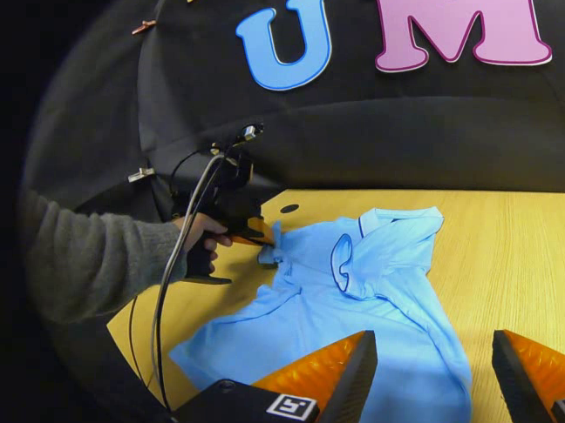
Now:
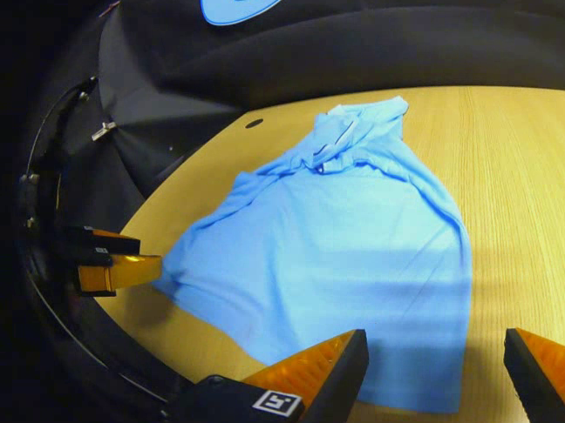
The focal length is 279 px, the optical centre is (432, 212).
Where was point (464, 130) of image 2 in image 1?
[497, 262]
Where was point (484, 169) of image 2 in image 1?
[508, 322]
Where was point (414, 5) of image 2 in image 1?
[454, 95]
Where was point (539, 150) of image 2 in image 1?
out of view
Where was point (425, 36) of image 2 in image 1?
[468, 134]
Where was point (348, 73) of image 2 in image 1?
[387, 167]
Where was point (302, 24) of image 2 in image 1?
[340, 110]
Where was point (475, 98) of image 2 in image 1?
[517, 210]
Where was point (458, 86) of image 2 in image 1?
[501, 190]
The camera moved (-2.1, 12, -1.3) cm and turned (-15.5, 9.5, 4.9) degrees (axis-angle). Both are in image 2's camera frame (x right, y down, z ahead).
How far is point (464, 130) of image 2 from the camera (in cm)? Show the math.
Same point in image 1: (497, 262)
Lens distortion: too large to triangulate
Estimated depth ≈ 44.6 cm
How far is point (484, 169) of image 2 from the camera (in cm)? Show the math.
Same point in image 1: (508, 322)
Lens distortion: too large to triangulate
Estimated depth ≈ 35.6 cm
